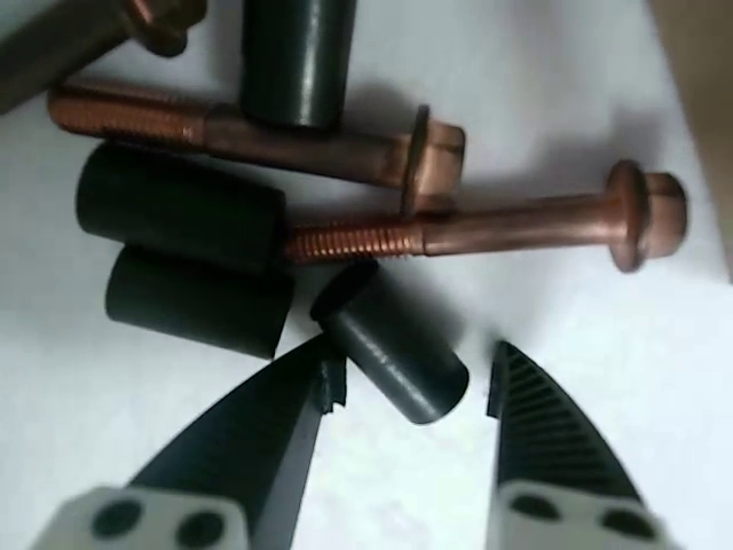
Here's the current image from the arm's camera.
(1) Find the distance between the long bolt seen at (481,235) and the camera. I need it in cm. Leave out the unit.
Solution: 9.7
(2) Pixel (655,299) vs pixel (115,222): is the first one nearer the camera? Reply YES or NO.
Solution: NO.
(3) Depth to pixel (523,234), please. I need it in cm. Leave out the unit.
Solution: 9.6
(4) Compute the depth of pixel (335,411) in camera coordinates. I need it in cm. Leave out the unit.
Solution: 13.0
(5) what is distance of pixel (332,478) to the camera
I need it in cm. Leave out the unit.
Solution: 13.9
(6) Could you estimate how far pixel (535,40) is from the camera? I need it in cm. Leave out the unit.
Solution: 9.2
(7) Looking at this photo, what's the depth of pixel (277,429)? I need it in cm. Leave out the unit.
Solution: 9.6
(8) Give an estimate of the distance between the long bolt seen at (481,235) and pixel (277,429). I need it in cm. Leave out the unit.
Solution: 5.2
